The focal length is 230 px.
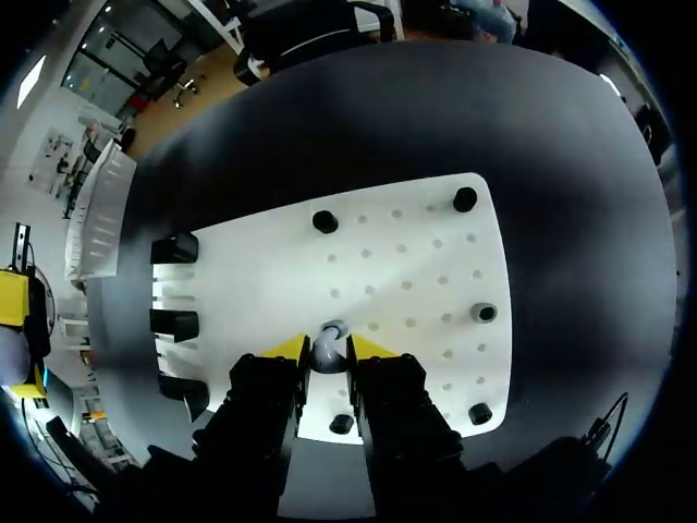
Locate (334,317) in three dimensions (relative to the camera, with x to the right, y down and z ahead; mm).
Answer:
(0, 36, 126)

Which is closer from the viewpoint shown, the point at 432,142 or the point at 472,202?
the point at 472,202

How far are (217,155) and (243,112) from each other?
0.06 meters

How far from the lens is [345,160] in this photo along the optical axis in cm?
14.8

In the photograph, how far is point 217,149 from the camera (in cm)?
19.7

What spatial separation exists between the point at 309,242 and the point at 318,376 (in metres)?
0.08

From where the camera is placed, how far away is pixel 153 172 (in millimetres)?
247

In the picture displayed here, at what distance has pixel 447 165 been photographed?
12.7 cm

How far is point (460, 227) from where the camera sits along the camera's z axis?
113mm

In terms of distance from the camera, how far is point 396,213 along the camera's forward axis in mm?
125

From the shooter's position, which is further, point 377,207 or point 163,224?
point 163,224

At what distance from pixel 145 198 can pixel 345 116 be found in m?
0.29

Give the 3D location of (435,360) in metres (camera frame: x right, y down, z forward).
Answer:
(0.053, 0.057, 0.106)

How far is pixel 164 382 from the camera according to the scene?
5.23 inches

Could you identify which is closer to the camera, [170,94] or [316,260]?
[316,260]

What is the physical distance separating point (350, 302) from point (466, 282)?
65 millimetres

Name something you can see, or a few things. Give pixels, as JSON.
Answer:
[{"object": "small grey-white earbud", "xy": [328, 347]}]

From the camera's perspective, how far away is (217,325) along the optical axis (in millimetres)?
150
